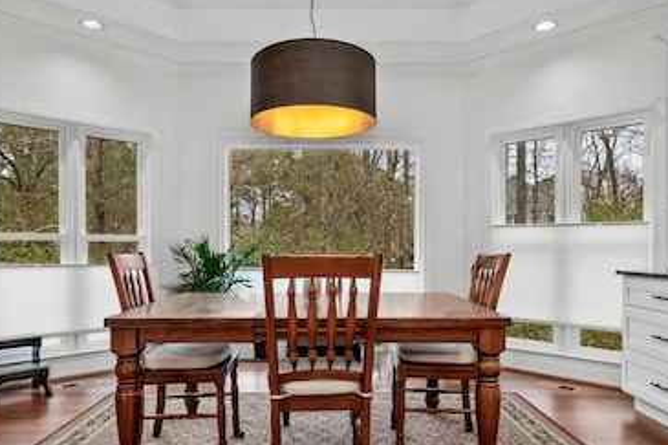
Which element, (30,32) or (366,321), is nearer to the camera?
(366,321)

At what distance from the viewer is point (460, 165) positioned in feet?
15.3

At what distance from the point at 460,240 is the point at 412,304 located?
87.1 inches

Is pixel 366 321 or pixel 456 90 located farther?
pixel 456 90

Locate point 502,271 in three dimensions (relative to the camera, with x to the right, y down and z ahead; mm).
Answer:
(843, 252, 2558)

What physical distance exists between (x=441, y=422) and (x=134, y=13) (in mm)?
3764

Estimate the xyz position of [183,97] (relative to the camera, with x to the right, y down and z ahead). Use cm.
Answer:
(-136, -112, 477)

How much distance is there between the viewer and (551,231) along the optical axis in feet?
13.8

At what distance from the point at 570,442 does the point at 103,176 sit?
400 centimetres

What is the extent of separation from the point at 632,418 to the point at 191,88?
4291 mm

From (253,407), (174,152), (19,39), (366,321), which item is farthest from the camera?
(174,152)

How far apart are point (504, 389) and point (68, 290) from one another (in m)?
3.47

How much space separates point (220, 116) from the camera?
15.6 ft

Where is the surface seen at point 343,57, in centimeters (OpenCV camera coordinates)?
(4, -69, 224)

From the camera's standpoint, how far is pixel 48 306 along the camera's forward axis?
158 inches

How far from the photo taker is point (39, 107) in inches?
159

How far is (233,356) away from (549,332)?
2814 millimetres

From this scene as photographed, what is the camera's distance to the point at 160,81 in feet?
15.4

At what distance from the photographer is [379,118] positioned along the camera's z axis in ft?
15.3

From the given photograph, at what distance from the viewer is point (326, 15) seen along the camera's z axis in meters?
4.38

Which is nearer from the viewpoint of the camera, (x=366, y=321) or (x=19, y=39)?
(x=366, y=321)

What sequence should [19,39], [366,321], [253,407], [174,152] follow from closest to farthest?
[366,321]
[253,407]
[19,39]
[174,152]

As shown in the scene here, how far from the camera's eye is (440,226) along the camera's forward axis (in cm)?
463
